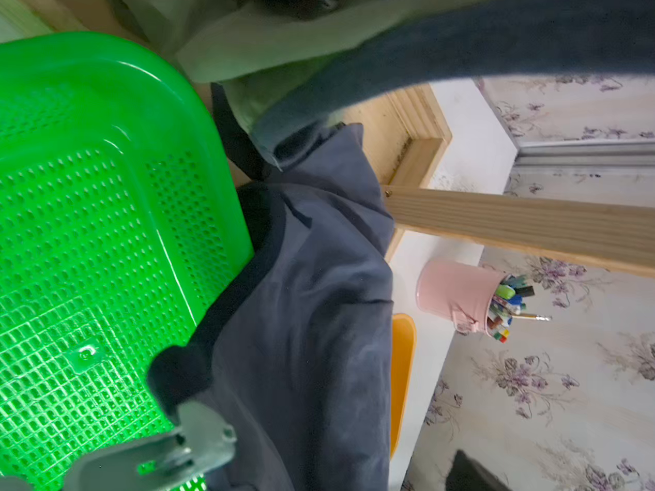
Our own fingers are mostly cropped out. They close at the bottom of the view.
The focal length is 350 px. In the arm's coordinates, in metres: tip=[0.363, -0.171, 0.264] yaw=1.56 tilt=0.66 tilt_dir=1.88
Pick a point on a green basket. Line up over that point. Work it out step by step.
Green basket: at (21, 241)
Where the gripper would land: (102, 277)
Offset right in the picture ≈ -0.048 m
Offset up in the picture ≈ 0.032 m
Picture right, in the arm's axes = (cos(yaw), sin(yaw)) = (cos(1.56), sin(1.56)) = (0.011, 1.000)
Picture up, in the arm's axes = (-sin(yaw), cos(yaw)) = (-1.000, 0.011)
Move = offset right × picture right + offset up × picture up = -0.048 × (0.011, 1.000) + 0.032 × (-1.000, 0.011) = (-0.033, -0.048) m
New position = tip + move = (0.363, -0.171) + (-0.033, -0.048) = (0.330, -0.219) m
Length of the move = √((-0.033)² + (-0.048)²) = 0.058 m
Lined up already (within 0.02 m)? 0.058 ≥ 0.02, so no
